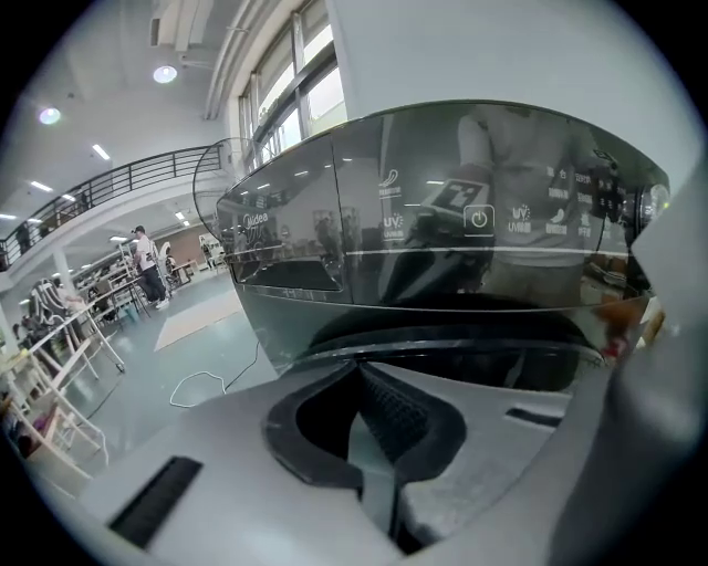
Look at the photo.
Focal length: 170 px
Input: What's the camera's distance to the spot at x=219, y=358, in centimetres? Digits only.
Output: 105.3
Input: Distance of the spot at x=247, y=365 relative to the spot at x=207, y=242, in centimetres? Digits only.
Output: 538.1
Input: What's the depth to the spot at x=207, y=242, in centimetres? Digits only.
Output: 423.0
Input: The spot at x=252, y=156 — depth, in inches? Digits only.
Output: 103.0
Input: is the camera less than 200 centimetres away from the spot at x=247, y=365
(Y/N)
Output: Y
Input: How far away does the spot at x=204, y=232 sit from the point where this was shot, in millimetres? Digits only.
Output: 4112
